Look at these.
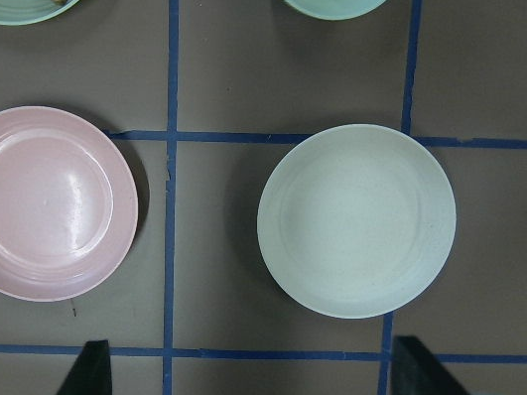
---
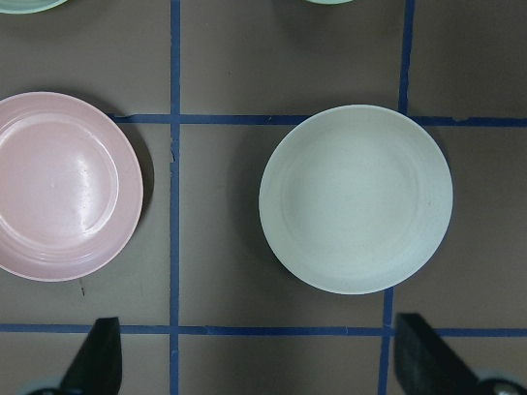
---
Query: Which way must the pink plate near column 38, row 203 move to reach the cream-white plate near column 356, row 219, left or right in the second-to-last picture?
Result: right
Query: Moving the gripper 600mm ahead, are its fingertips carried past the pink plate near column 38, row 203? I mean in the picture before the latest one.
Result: yes
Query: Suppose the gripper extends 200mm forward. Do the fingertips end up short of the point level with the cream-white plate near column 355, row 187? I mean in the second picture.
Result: yes
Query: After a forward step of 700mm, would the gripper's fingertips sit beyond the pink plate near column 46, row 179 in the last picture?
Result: yes
